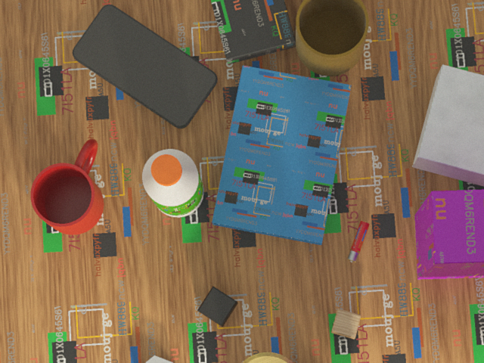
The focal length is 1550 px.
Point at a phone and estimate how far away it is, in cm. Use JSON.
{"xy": [144, 66], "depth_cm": 169.5}
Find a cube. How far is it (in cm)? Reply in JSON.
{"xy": [218, 306], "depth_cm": 163.4}
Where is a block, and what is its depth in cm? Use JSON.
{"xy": [345, 324], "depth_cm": 163.3}
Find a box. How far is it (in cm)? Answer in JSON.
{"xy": [451, 235], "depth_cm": 146.9}
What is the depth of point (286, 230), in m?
1.65
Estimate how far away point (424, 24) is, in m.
1.70
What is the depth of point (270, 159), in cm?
166.1
